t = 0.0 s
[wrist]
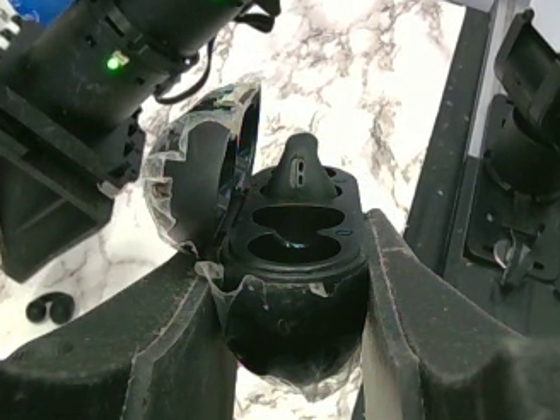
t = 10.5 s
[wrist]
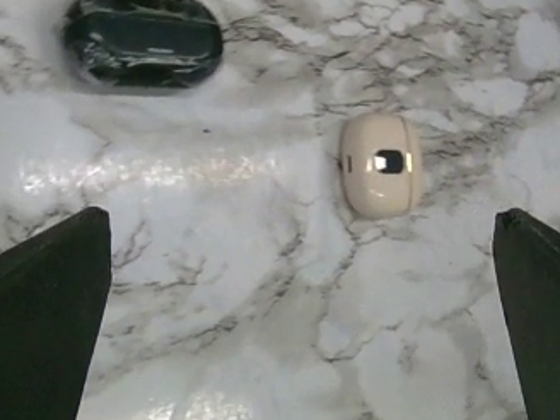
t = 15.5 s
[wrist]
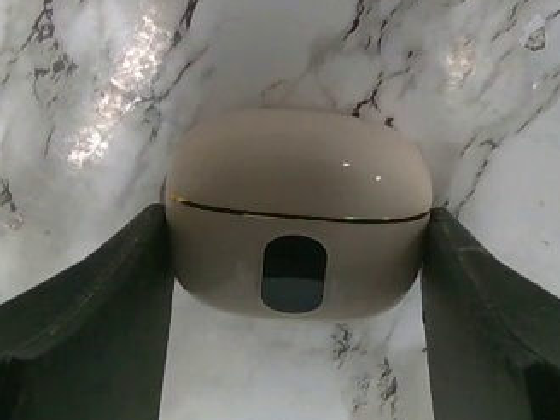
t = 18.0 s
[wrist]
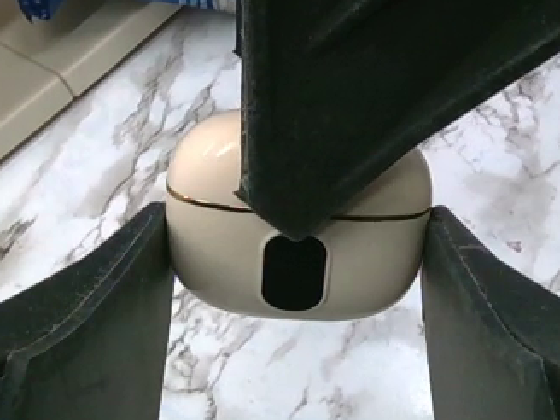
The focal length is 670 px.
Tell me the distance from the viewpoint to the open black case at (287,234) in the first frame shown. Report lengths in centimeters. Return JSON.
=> {"answer_cm": 11.5}
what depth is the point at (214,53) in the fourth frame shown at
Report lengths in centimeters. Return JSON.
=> {"answer_cm": 51.1}
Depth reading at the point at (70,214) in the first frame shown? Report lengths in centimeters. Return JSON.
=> {"answer_cm": 34.3}
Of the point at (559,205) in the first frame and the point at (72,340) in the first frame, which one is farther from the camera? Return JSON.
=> {"answer": "point at (559,205) in the first frame"}
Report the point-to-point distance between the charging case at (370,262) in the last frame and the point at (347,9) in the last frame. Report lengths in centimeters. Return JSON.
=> {"answer_cm": 5.2}
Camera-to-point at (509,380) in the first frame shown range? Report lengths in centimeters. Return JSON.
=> {"answer_cm": 3.3}
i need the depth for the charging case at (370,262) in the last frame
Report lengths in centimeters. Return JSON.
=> {"answer_cm": 12.9}
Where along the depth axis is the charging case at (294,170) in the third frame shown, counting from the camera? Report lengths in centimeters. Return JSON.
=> {"answer_cm": 12.7}
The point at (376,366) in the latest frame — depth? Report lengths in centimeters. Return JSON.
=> {"answer_cm": 34.7}
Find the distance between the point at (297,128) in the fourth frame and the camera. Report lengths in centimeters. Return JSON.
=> {"answer_cm": 10.9}
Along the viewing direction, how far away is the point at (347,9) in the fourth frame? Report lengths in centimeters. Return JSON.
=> {"answer_cm": 9.6}
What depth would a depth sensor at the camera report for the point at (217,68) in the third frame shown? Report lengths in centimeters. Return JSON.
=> {"answer_cm": 13.8}
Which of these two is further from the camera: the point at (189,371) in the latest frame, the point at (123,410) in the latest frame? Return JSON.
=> {"answer": "point at (189,371) in the latest frame"}
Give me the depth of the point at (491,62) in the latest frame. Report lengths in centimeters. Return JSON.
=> {"answer_cm": 9.8}
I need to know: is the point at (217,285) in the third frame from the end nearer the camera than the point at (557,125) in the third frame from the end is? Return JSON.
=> {"answer": true}
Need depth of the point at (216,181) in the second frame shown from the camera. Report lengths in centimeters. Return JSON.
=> {"answer_cm": 30.2}
